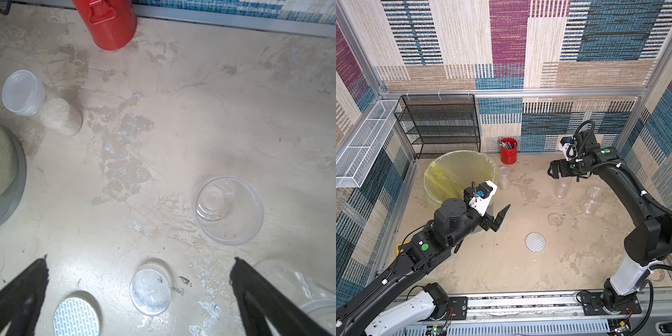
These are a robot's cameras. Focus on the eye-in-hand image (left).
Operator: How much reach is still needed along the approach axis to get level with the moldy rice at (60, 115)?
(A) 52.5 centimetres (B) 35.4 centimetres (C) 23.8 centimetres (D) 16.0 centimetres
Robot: (C) 23.8 centimetres
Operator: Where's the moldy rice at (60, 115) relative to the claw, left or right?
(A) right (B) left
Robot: (B) left
